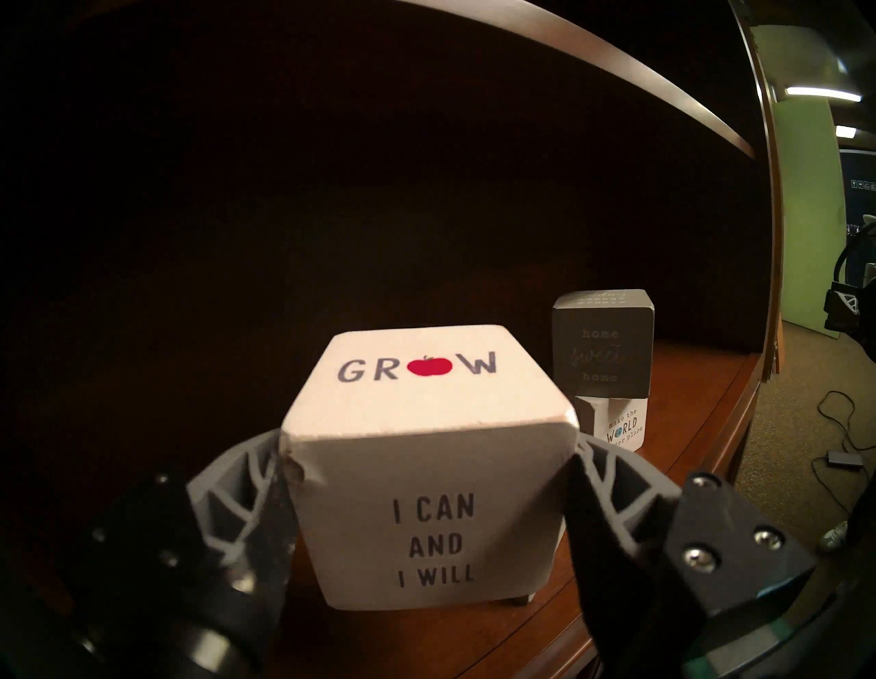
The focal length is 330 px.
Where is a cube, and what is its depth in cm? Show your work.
Position in the image: (427, 442)
Edges: (286, 474), (567, 460)
Size in pixels = √((567 - 286)² + (474 - 460)²) = 281 px
Actual size ≈ 7.7 cm
Distance from the camera = focal length × actual size / size in pixels = 330 × 7.7 / 281 = 9.0 cm
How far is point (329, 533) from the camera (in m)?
0.091
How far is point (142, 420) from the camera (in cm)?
26.9
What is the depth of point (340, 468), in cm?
8.4
